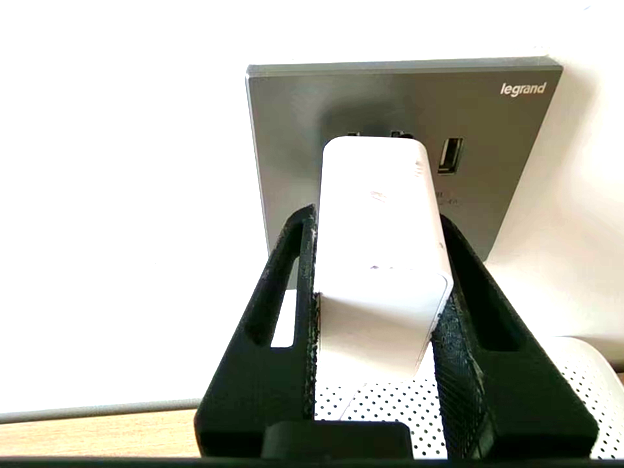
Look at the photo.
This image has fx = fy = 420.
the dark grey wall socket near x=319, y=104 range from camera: 11.7cm
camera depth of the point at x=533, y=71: 11.3cm
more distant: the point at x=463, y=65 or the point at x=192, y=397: the point at x=192, y=397
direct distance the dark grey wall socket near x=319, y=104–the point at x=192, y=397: 20.4cm
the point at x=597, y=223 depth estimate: 17.4cm
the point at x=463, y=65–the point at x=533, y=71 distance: 2.0cm
